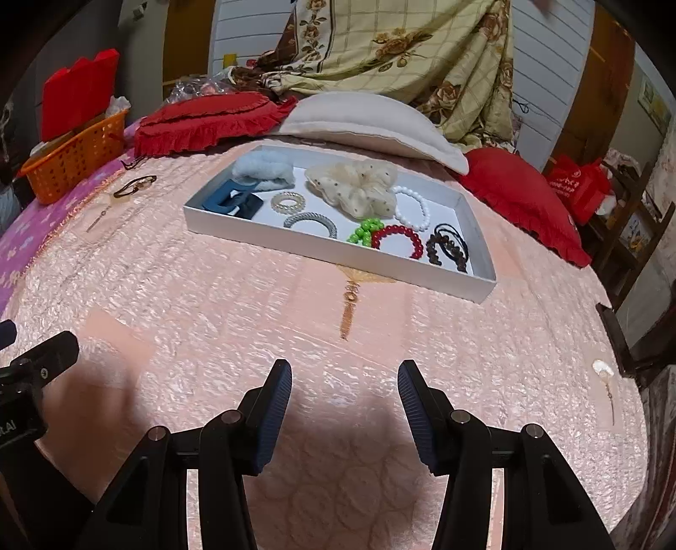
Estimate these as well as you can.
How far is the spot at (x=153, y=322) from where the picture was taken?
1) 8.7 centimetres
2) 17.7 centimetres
2
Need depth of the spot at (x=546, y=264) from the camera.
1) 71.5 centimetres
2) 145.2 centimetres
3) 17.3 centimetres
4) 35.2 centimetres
4
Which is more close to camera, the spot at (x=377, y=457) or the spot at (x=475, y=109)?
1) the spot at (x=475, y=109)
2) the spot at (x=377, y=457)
2
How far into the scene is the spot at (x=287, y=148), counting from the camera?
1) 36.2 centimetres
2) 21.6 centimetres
1
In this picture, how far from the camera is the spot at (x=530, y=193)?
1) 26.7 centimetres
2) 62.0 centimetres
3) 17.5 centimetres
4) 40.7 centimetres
4
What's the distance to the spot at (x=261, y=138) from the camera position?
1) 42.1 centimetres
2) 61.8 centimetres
1
